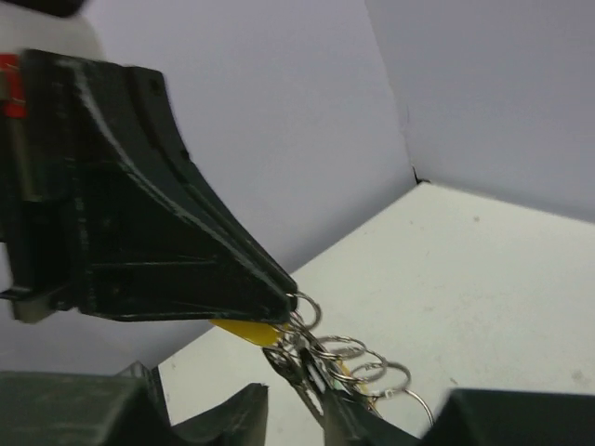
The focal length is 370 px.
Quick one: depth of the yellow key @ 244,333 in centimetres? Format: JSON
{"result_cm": 14.9}
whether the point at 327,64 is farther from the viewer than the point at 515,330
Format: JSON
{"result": true}
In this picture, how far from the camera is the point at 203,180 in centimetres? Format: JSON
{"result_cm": 14.9}
